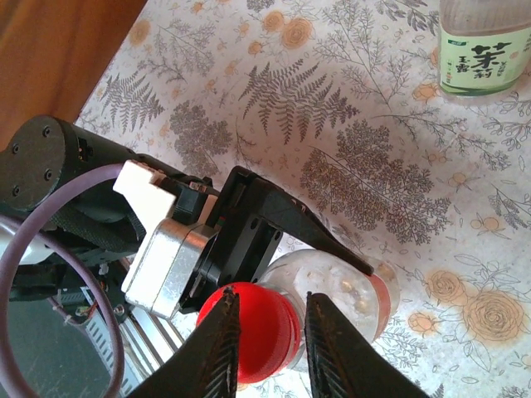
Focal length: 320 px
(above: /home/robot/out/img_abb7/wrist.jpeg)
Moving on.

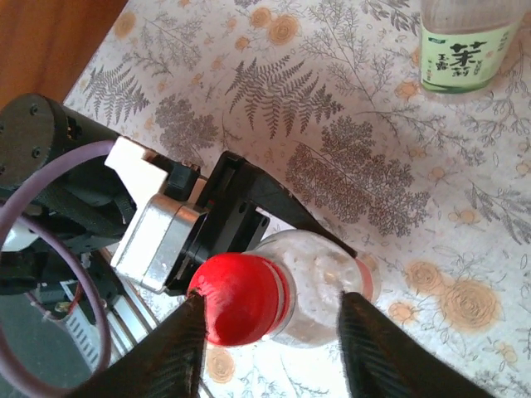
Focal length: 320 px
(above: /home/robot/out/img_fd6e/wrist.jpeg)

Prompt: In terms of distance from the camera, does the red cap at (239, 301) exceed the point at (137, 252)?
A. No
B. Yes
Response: A.

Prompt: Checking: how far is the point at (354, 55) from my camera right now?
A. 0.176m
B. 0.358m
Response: B.

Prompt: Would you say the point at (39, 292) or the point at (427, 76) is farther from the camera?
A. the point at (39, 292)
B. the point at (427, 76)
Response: A.

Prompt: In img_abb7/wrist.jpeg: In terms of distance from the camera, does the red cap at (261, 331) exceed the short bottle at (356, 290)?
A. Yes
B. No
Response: B.

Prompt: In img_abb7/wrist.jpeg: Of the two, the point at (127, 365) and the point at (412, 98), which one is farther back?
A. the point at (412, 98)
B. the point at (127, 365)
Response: B.

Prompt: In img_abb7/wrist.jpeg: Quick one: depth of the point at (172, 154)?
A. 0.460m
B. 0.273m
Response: A.

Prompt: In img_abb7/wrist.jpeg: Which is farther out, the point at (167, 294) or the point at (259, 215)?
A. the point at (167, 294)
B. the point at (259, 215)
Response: B.

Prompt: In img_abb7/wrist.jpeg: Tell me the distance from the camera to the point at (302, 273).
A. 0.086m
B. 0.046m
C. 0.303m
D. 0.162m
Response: D.

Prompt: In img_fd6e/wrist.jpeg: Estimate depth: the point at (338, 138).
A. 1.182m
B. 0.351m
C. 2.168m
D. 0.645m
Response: B.

